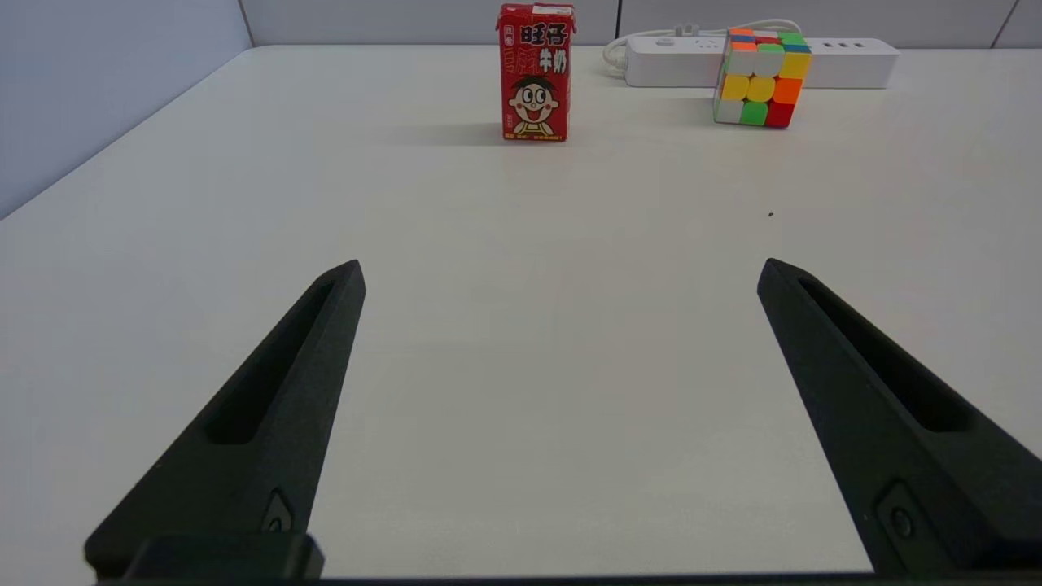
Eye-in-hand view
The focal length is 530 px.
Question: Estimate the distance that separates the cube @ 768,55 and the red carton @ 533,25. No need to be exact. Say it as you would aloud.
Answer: eighteen centimetres

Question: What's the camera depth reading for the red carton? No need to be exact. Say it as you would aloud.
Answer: thirty-four centimetres

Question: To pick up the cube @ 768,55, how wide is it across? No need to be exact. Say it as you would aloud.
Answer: six centimetres

